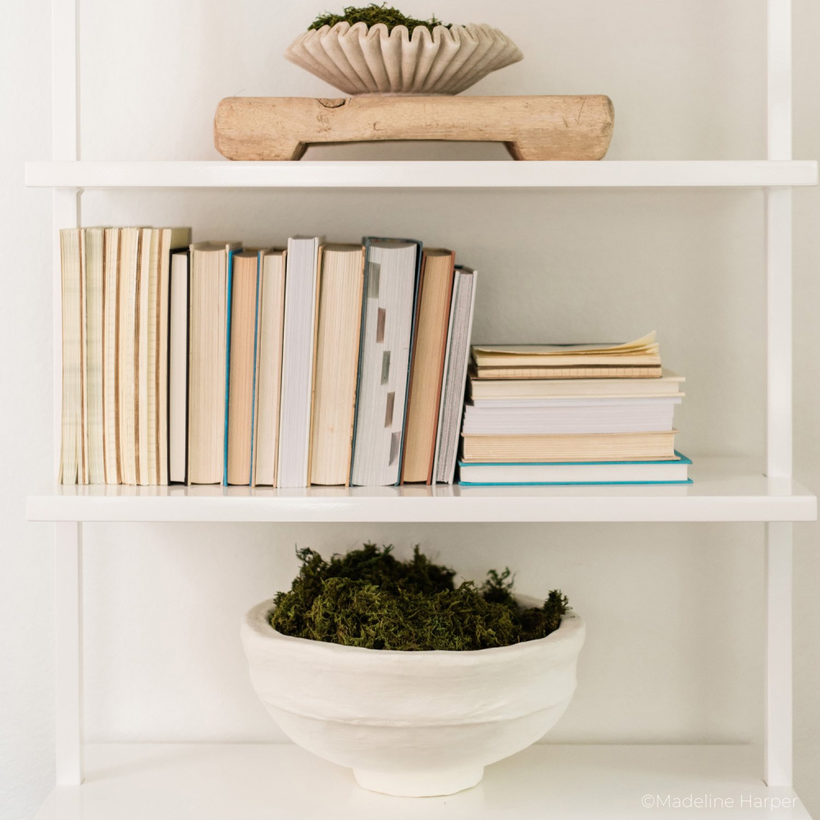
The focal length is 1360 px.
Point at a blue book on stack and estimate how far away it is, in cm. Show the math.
Position in the image: (575, 473)
Edges: (458, 475), (688, 471)
Apparent span = √((688 − 458)² + (475 − 471)²) = 230 px
Physical span ≈ 21.2 cm
Distance = focal length × physical span / apparent span = 1360 × 21.2 / 230 = 125.4 cm
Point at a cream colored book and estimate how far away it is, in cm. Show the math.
Position in the image: (147, 356)
Edges: (144, 484), (149, 228)
Apparent span = √((149 − 144)² + (484 − 228)²) = 256 px
Physical span ≈ 23.2 cm
Distance = focal length × physical span / apparent span = 1360 × 23.2 / 256 = 123.2 cm
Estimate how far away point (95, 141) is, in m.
1.401
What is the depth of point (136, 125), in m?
1.397
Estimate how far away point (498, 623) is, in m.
1.257
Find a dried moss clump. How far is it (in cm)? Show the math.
Position in the image: (406, 605)
Edges: (278, 593), (563, 615)
Apparent span = √((563 − 278)² + (615 − 593)²) = 286 px
Physical span ≈ 26.8 cm
Distance = focal length × physical span / apparent span = 1360 × 26.8 / 286 = 127.4 cm
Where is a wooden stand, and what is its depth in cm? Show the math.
Position in the image: (413, 120)
Edges: (213, 124), (610, 124)
Apparent span = 610 − 213 = 397 px
Physical span ≈ 35.4 cm
Distance = focal length × physical span / apparent span = 1360 × 35.4 / 397 = 121.3 cm
